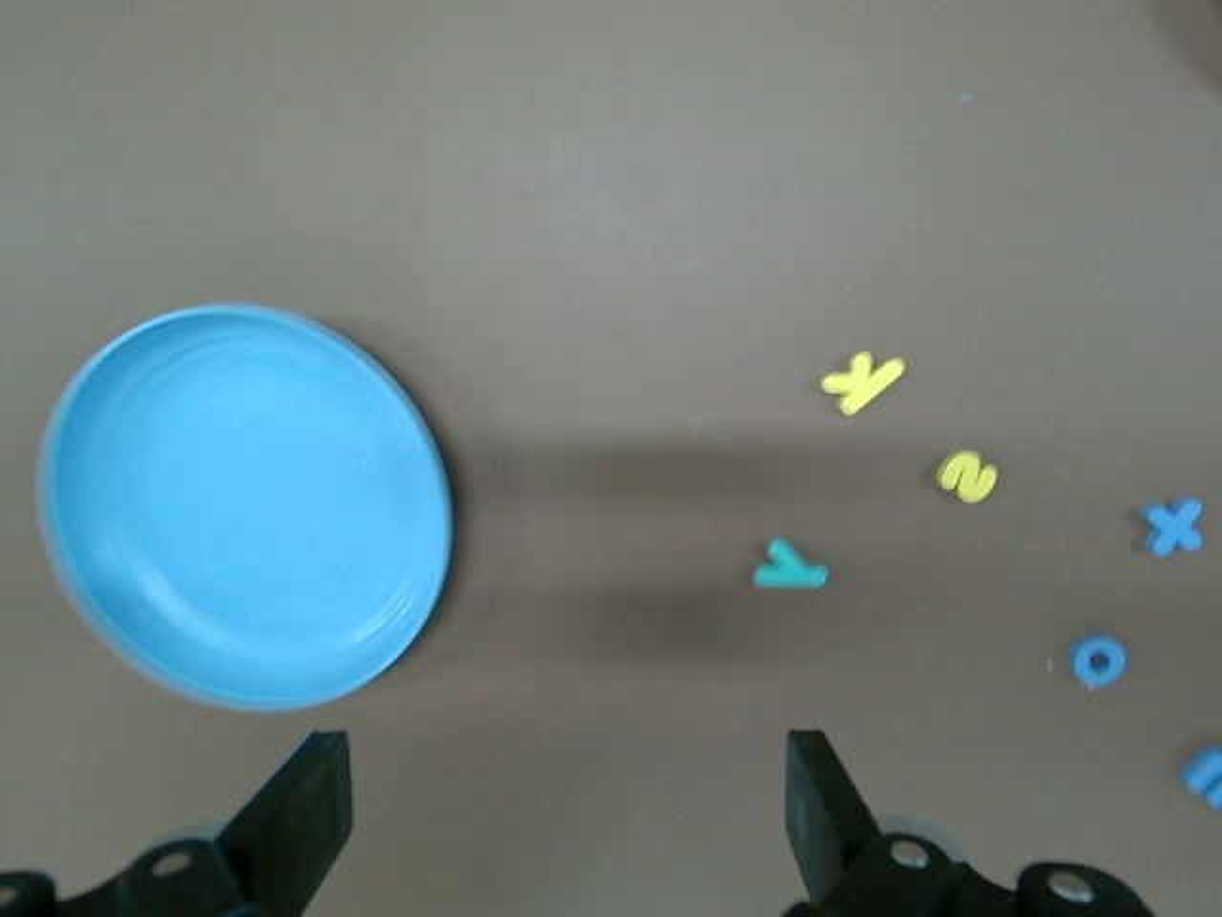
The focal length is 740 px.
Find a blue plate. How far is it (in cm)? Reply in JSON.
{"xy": [243, 491], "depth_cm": 36.7}
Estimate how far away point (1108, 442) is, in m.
0.350
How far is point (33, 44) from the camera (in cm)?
33.7
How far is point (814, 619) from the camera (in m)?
0.374
